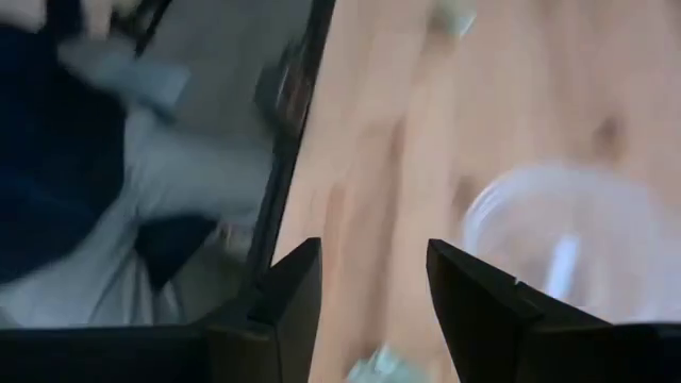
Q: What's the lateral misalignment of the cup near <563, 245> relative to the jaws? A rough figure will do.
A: 0.14 meters to the right to line up with the cup near <563, 245>.
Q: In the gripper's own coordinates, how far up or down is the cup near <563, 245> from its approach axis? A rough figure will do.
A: In the tool frame, the vertical correction needed to align with the cup near <563, 245> is 0.06 meters down.
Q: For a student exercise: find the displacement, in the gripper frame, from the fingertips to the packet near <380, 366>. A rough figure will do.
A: 0.01 meters to the right, 0.13 meters down and 0.08 meters forward in the gripper frame.
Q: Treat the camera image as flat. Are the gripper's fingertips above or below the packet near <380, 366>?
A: The gripper's fingertips appear above the packet near <380, 366> in the camera image.
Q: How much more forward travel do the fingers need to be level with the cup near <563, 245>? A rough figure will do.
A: About 0.11 meters.
